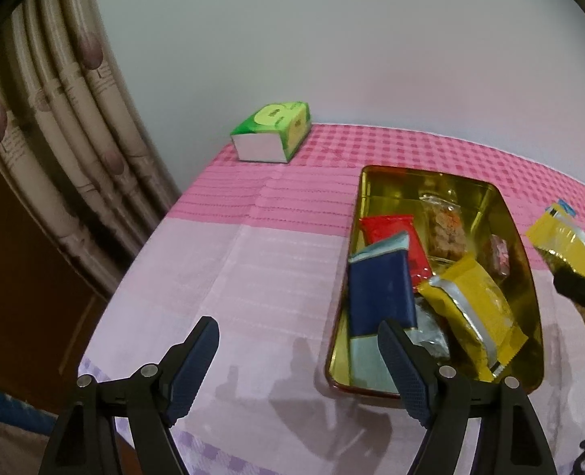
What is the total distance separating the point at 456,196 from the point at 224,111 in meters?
0.519

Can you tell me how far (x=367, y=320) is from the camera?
16.8cm

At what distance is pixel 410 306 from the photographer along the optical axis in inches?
6.07

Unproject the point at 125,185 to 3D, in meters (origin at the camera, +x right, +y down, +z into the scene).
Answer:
(-0.505, -0.165, 0.620)

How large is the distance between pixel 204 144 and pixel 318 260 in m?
0.534

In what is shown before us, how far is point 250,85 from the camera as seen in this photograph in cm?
46.1

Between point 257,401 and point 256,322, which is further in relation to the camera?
point 256,322

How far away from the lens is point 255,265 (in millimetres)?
264

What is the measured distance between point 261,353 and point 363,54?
1.593 feet

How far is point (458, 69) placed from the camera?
0.968 feet

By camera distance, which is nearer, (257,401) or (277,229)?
(257,401)

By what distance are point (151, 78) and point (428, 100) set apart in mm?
666

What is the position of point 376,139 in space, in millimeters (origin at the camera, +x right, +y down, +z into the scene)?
(150, -178, 408)

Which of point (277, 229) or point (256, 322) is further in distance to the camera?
point (277, 229)

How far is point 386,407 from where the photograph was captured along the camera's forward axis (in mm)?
148

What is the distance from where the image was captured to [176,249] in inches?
11.93

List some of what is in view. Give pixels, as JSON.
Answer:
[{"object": "gold tin", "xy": [516, 238]}]

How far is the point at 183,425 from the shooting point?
0.510 ft
